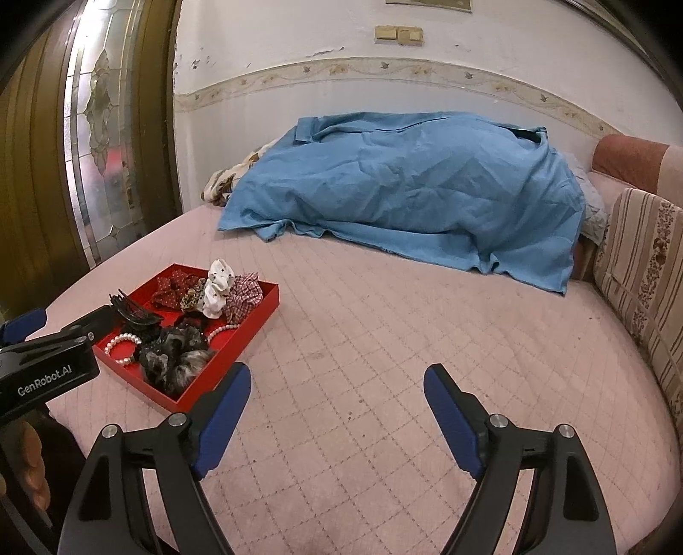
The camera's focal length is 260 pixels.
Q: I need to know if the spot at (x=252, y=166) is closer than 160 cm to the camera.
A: Yes
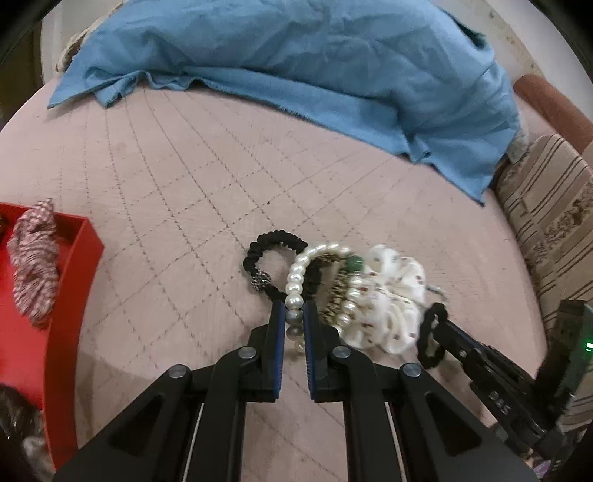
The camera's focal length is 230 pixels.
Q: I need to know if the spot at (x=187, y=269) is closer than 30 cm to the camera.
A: Yes
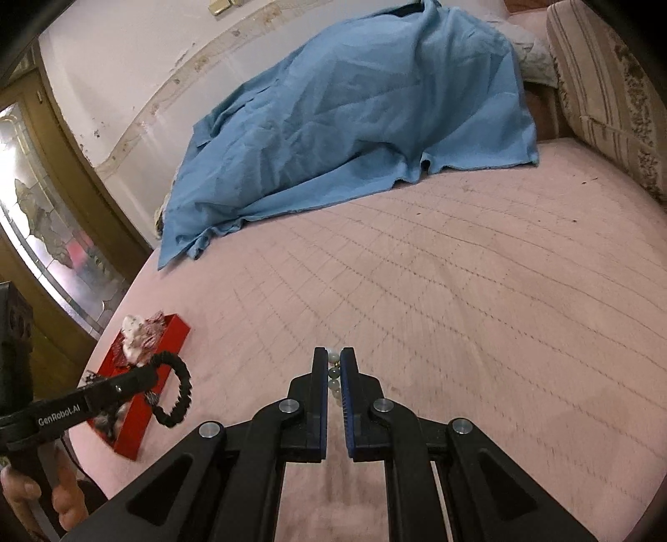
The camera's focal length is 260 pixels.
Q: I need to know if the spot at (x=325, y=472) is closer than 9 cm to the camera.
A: No
